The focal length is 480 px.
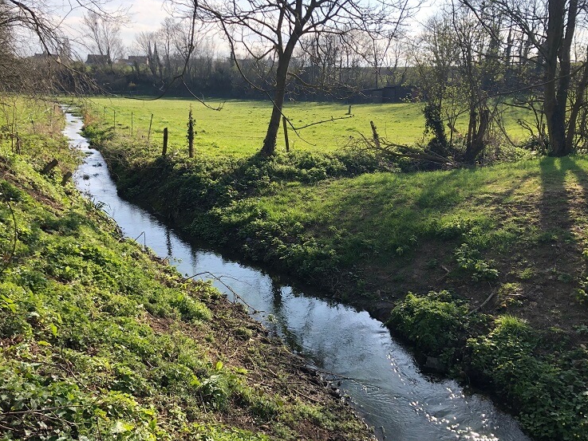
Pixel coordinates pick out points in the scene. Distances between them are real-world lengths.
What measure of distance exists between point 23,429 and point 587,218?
12.3m

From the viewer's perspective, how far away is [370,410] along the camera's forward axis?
7.77 meters

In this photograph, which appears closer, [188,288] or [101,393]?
[101,393]

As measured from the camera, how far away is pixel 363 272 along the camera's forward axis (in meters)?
12.4

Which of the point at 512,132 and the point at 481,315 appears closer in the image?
the point at 481,315

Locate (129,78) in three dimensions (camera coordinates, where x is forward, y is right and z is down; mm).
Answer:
(69469, -24011, -20745)

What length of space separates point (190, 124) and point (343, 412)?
17.7 meters

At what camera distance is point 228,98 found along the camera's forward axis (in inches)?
2720

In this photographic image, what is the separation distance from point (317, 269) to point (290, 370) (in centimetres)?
438

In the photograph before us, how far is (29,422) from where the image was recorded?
3.92m

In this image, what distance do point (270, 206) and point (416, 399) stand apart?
9.48 m

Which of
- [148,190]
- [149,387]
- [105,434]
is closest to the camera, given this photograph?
[105,434]

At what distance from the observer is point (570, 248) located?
1078cm

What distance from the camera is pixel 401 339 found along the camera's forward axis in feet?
32.8

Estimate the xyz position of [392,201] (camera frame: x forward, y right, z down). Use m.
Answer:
(15.54, 3.19, -0.62)

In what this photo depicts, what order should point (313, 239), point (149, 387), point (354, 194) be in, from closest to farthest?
point (149, 387)
point (313, 239)
point (354, 194)

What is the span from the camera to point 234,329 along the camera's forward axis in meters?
9.26

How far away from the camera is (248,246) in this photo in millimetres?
14581

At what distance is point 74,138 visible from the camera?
100ft

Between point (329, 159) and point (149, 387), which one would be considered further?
point (329, 159)

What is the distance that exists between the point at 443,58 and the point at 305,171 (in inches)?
364

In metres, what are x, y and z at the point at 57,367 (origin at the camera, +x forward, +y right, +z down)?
(5.01, -2.48, 1.54)

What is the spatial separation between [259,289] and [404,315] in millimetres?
3842
